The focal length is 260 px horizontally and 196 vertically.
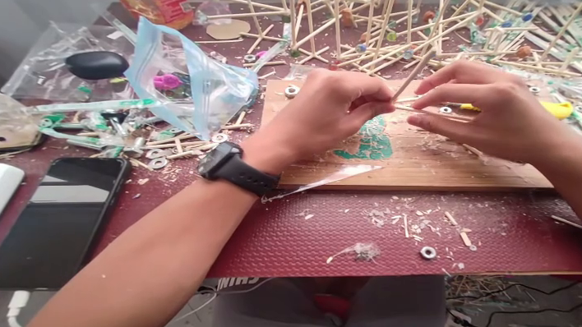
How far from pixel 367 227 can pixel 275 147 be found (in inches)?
5.20

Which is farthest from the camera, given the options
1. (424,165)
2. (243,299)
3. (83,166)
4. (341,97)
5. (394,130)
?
(243,299)

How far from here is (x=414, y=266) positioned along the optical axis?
8.28 inches

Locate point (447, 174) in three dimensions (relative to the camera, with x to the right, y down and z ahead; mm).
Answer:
(158, 14, 242)

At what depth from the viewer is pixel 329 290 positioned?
69.4cm

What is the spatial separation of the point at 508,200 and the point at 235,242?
284mm

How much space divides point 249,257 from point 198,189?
97 mm

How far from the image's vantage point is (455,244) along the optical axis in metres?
0.216

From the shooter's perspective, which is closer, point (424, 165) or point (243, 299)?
point (424, 165)

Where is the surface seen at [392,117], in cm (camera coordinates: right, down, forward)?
(12.0, -7.2, 29.9)

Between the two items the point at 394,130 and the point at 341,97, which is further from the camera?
the point at 394,130

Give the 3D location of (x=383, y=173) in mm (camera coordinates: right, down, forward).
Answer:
(94, 12, 252)

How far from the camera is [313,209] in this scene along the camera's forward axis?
0.845 feet

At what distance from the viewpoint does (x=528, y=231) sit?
21.5cm

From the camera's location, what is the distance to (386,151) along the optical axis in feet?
0.883

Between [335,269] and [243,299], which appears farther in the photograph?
[243,299]

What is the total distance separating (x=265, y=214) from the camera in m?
0.264

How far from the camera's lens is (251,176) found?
207 mm

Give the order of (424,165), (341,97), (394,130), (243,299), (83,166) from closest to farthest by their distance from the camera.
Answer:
(341,97) → (424,165) → (394,130) → (83,166) → (243,299)

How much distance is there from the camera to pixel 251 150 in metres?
0.219

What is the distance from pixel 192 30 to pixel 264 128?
37.1cm

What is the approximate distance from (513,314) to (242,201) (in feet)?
4.224

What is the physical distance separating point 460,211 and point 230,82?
31.8 cm
